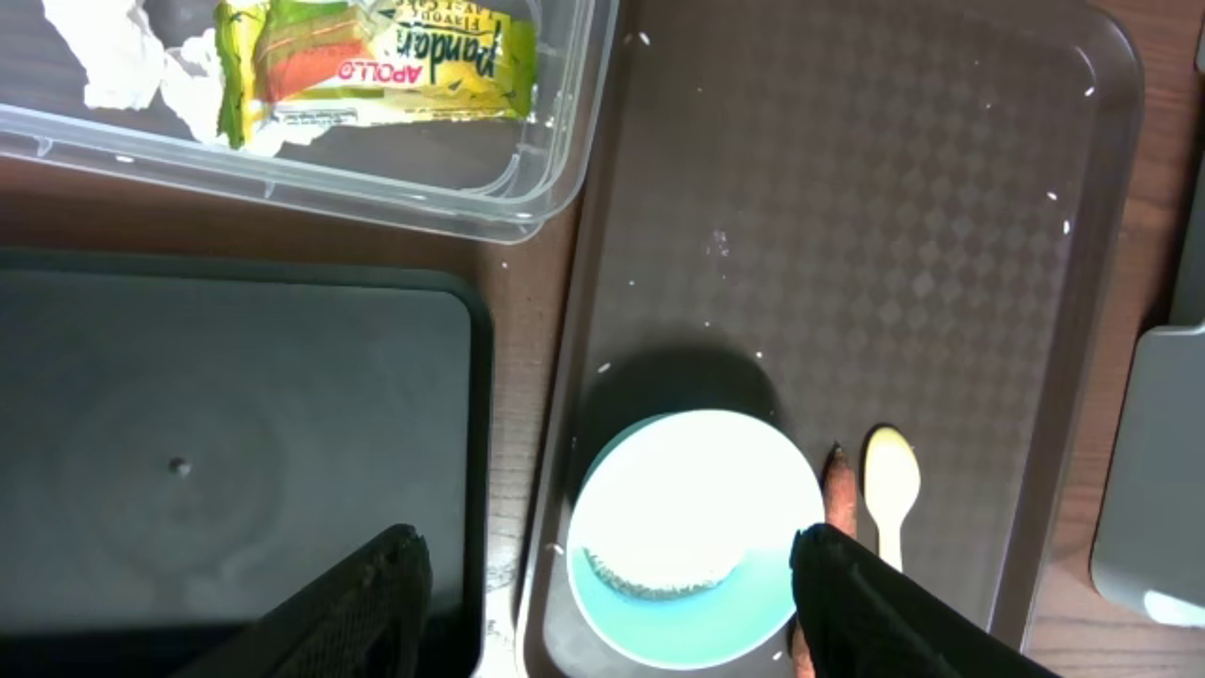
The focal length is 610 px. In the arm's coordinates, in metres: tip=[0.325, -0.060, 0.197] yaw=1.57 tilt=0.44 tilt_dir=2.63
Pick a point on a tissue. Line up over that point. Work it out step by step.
Tissue: pixel (121, 55)
Spot straight below the gripper: (510, 376)
Error right in the picture ≈ -0.149 m
Error up in the picture ≈ 0.130 m
Picture right, in the arm's axes = (cos(yaw), sin(yaw)) = (cos(1.57), sin(1.57)) = (0.001, 1.000)
Picture up, in the arm's axes = (-sin(yaw), cos(yaw)) = (-1.000, 0.001)
Move = error right * picture right + error up * picture up = -0.149 * (0.001, 1.000) + 0.130 * (-1.000, 0.001) = (-0.130, -0.149) m
New position = tip + move = (0.325, -0.060) + (-0.130, -0.149) = (0.195, -0.209) m
Length of the move = sqrt((-0.130)^2 + (-0.149)^2) = 0.198 m
Lined up to begin with (within 0.02 m)? 0.198 >= 0.02, so no
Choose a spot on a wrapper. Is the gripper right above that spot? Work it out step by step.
Wrapper: pixel (377, 55)
Spot straight below the gripper: (510, 376)
Error right in the picture ≈ -0.055 m
Error up in the picture ≈ 0.136 m
Picture right, in the arm's axes = (cos(yaw), sin(yaw)) = (cos(1.57), sin(1.57)) = (0.001, 1.000)
Picture up, in the arm's axes = (-sin(yaw), cos(yaw)) = (-1.000, 0.001)
Move = error right * picture right + error up * picture up = -0.055 * (0.001, 1.000) + 0.136 * (-1.000, 0.001) = (-0.136, -0.055) m
New position = tip + move = (0.325, -0.060) + (-0.136, -0.055) = (0.189, -0.115) m
Length of the move = sqrt((-0.136)^2 + (-0.055)^2) = 0.147 m
Lined up (within 0.02 m)? 0.147 >= 0.02, so no
